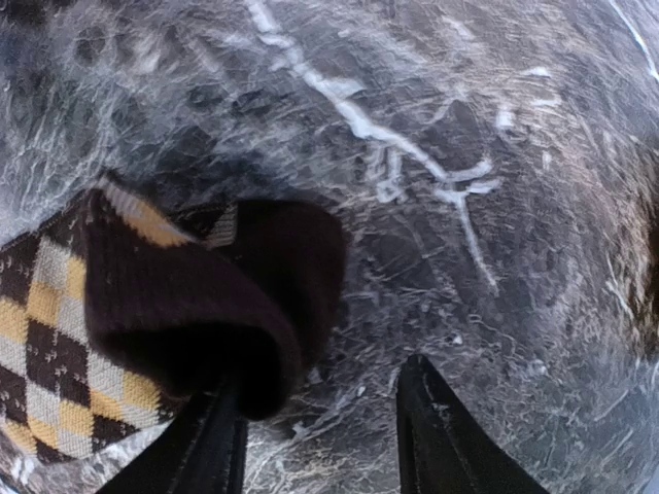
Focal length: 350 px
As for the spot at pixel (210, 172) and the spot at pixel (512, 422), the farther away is the spot at pixel (512, 422).
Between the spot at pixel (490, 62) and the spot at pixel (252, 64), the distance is 107 millimetres.
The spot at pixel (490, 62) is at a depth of 135 millimetres.
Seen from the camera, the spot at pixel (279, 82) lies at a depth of 118 millimetres.
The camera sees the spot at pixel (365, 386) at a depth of 127 millimetres.
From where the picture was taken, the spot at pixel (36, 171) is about 101 millimetres away.
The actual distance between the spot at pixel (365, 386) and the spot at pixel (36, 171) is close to 150 millimetres.
